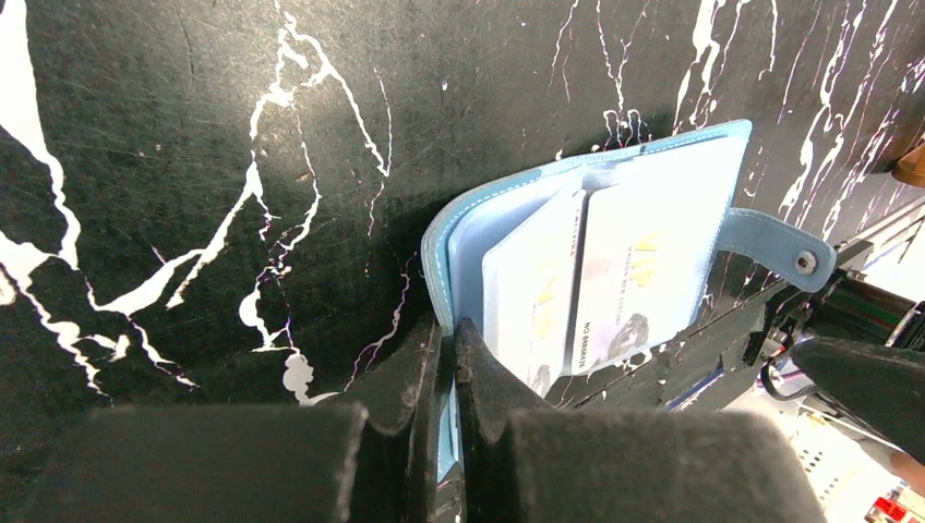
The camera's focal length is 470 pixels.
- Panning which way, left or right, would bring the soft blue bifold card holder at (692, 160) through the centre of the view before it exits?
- Right
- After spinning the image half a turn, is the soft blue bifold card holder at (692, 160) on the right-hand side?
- No
